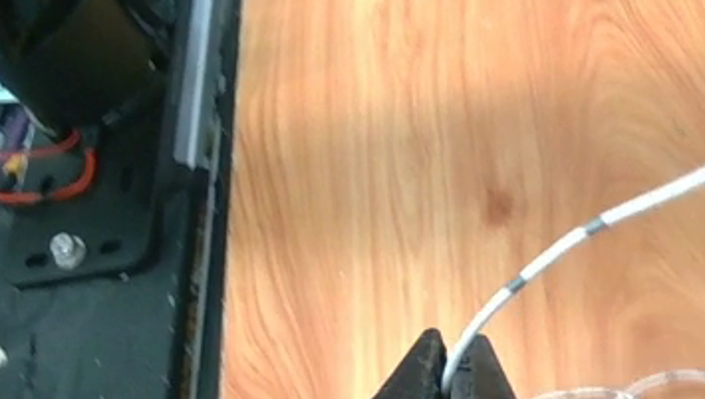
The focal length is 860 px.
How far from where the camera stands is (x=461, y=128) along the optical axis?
14.03 inches

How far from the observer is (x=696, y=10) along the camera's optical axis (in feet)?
1.127

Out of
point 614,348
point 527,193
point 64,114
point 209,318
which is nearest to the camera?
point 614,348

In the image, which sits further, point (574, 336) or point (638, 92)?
point (638, 92)

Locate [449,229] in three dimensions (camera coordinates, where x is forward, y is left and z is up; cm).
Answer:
(33.4, -3.9, -1.2)

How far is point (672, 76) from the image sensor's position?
33.2 cm

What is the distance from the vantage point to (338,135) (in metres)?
0.377

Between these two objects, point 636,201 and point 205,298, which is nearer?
point 636,201

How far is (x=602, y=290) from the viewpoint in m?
0.298

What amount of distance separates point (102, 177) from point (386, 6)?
0.149 metres

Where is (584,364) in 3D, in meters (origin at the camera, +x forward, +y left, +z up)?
(0.288, -0.081, -0.057)

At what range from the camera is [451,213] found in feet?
1.107

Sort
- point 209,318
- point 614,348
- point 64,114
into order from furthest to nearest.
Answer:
point 64,114, point 209,318, point 614,348

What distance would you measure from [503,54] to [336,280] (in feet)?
0.398

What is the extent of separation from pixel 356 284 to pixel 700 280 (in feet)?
0.428

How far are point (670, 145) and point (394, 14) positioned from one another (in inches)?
5.80

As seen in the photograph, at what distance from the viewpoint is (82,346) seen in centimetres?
36.6

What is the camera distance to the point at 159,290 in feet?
1.209

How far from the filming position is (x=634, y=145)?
12.71 inches

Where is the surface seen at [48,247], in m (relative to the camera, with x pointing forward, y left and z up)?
(0.390, 0.128, -0.021)

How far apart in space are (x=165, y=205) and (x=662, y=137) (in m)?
0.212

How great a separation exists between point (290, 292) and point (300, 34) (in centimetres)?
13.5

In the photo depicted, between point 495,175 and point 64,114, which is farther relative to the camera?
point 64,114
